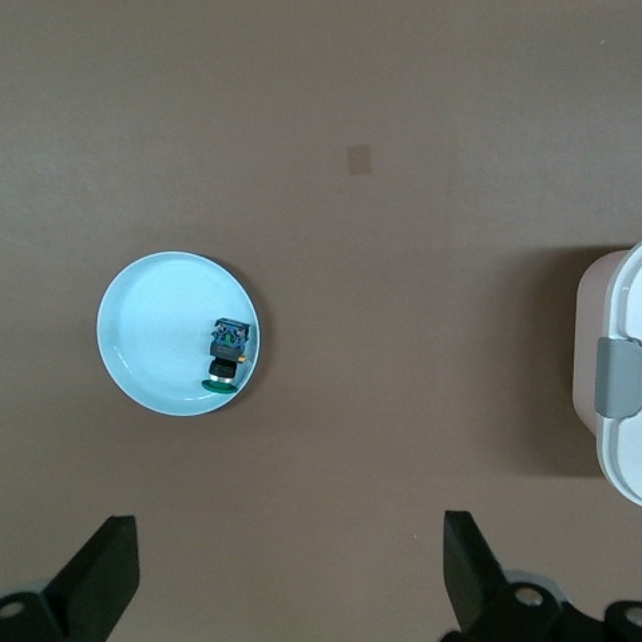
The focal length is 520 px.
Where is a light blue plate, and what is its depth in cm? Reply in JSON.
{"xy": [163, 304], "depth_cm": 58.3}
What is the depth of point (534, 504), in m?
0.589
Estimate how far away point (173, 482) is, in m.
0.620
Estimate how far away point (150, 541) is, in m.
0.635
